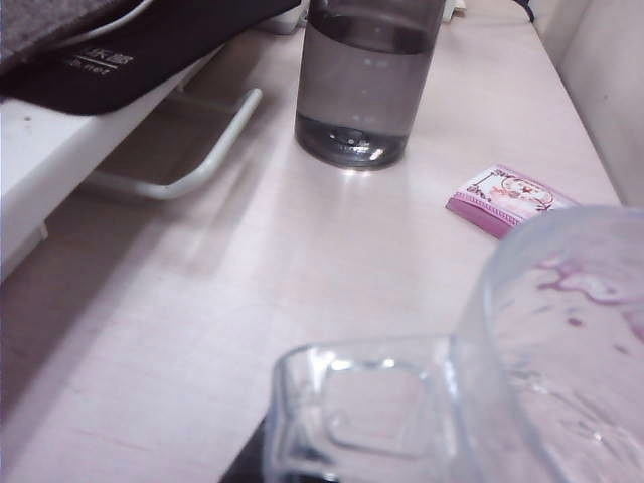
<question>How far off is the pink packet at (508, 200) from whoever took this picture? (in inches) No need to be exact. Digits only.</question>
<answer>10</answer>
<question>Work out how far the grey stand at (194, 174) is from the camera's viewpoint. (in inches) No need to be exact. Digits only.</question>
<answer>8</answer>
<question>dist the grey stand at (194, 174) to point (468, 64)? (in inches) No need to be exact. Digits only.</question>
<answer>12</answer>
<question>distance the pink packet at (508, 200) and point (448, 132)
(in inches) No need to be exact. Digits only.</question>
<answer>3</answer>
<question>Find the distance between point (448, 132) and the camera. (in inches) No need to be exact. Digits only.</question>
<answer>12</answer>
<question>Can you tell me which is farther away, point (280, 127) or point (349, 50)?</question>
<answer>point (280, 127)</answer>
